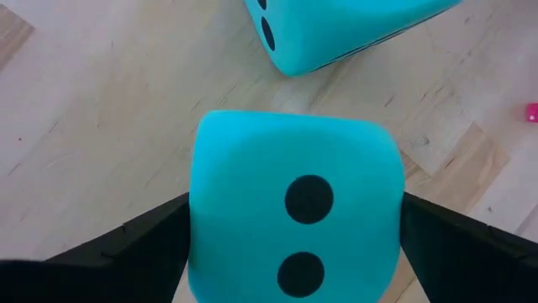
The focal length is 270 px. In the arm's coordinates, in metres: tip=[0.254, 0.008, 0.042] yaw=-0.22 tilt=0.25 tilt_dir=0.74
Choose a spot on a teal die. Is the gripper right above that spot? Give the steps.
Teal die: at (294, 202)
Where the gripper would land: (296, 201)
Gap right in the picture ≈ -0.005 m
Gap up in the picture ≈ 0.006 m
Picture right, in the arm's axes = (cos(yaw), sin(yaw)) = (cos(-0.22), sin(-0.22)) = (0.976, -0.218)
Picture up, in the arm's axes = (-sin(yaw), cos(yaw)) = (0.218, 0.976)
Move = gap right · picture right + gap up · picture up = -0.005 · (0.976, -0.218) + 0.006 · (0.218, 0.976) = (-0.004, 0.007) m
New position = tip + move = (0.254, 0.008) + (-0.004, 0.007) = (0.250, 0.015) m
Distance to move = √((-0.004)² + 0.007²) = 0.008 m
Lined up (within 0.02 m)? 0.008 < 0.02, so yes
